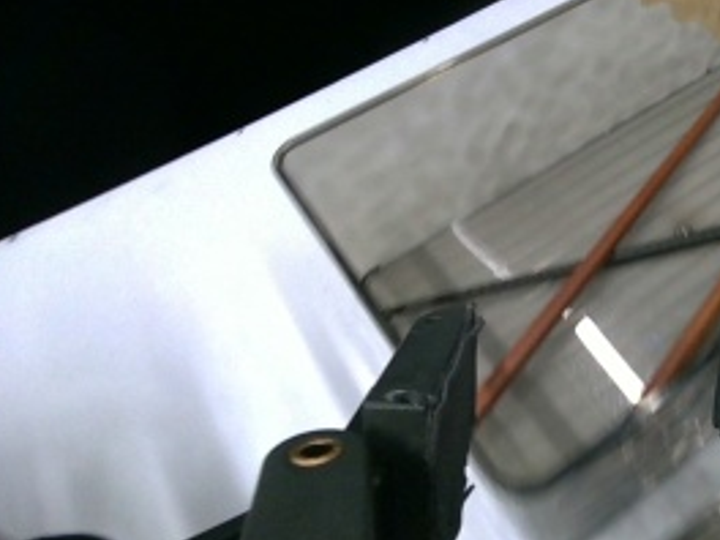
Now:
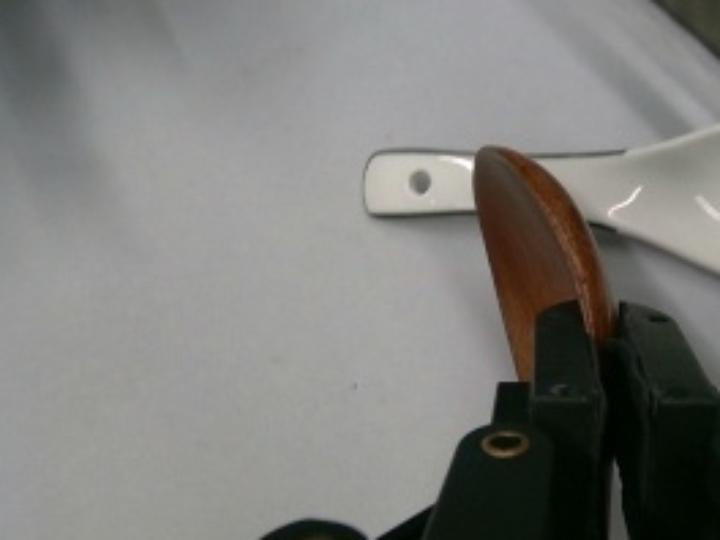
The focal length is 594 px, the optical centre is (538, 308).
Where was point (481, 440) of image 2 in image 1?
on the gripper
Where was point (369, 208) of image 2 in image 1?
out of view
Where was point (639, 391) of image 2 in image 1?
on the gripper
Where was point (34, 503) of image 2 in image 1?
out of view
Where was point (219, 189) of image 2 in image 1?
out of view
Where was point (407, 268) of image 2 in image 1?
out of view
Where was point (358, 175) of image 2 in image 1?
out of view
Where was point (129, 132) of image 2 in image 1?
out of view
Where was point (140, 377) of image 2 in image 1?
out of view
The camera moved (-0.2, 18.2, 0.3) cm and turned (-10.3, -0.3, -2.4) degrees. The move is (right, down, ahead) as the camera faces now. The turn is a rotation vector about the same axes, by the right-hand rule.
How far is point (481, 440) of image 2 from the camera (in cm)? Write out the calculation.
Same point in image 1: it moves with the camera, so can't triangulate
Depth by eye ≈ 7.0 cm
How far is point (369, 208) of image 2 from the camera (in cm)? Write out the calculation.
Same point in image 1: out of view, so can't triangulate
Depth by eye ≈ 15.5 cm
